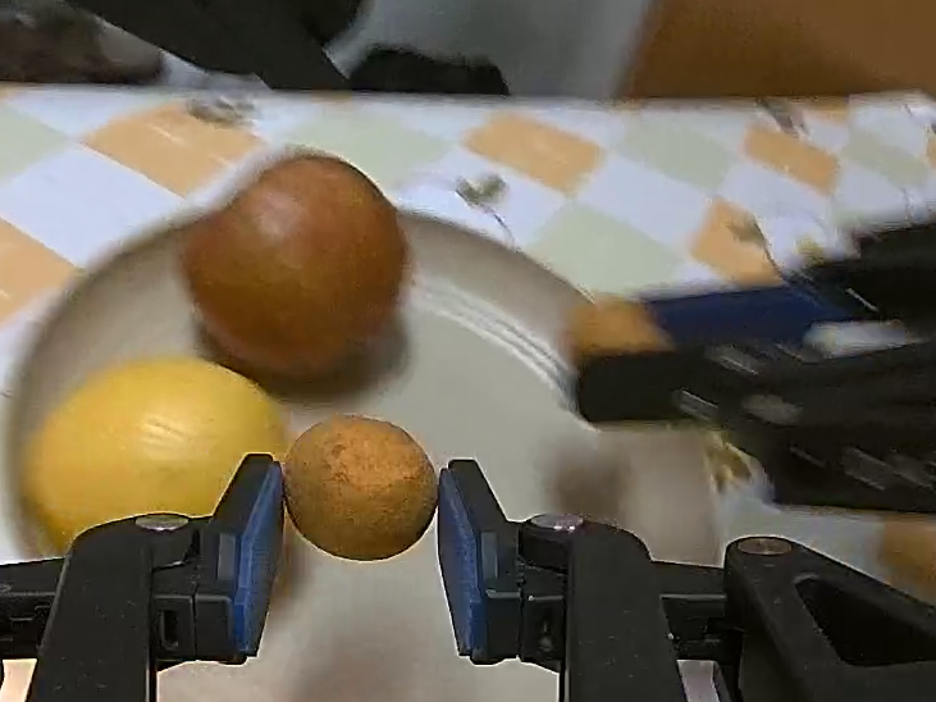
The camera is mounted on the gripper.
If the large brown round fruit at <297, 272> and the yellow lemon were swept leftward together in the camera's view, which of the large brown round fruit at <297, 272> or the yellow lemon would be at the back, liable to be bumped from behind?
The large brown round fruit
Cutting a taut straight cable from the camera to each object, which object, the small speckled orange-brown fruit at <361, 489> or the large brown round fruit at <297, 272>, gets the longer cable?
The large brown round fruit
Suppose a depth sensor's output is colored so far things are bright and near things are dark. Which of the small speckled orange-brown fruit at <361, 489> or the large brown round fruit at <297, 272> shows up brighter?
The large brown round fruit
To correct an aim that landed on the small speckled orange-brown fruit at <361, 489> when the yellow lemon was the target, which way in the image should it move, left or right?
Left
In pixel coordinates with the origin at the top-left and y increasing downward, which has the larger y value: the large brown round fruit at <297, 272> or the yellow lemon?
The yellow lemon
